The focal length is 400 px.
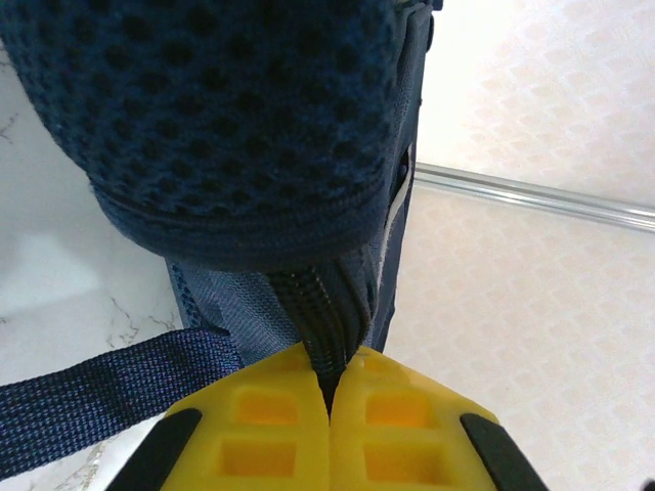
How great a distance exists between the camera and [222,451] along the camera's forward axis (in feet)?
0.19

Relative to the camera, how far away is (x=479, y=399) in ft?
2.20

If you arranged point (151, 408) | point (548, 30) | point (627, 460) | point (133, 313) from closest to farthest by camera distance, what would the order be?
point (151, 408) → point (133, 313) → point (548, 30) → point (627, 460)

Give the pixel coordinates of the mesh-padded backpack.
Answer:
(235,123)

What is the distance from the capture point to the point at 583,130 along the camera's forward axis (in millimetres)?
599

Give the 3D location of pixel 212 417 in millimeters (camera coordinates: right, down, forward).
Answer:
(-18, 27, 63)

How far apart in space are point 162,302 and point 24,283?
7.3 cm

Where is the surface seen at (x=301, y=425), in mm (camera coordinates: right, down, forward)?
(-4, 28, 61)

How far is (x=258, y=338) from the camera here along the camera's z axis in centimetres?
9.9

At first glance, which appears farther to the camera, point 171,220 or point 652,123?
point 652,123

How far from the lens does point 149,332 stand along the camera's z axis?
0.637 ft

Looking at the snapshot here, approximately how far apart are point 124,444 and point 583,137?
699 millimetres

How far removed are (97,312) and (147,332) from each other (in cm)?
3.6

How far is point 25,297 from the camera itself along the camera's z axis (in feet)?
0.43

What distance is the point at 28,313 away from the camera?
132 mm

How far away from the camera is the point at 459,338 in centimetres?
71.5

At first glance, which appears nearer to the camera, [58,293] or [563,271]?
[58,293]

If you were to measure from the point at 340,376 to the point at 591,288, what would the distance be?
0.79 m
